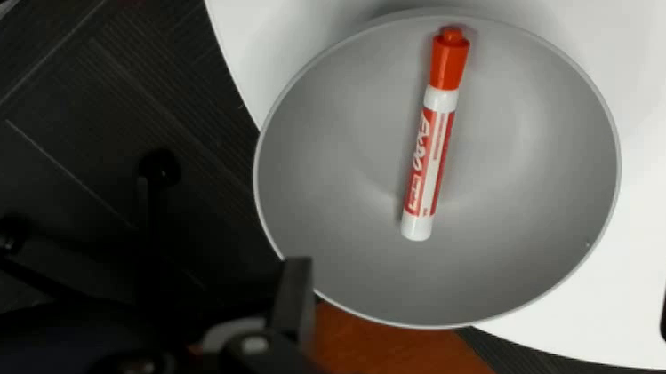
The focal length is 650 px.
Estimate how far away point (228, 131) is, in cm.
118.6
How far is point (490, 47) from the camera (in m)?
0.326
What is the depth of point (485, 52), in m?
0.329
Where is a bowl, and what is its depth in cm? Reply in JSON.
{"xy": [501, 189], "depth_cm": 37.3}
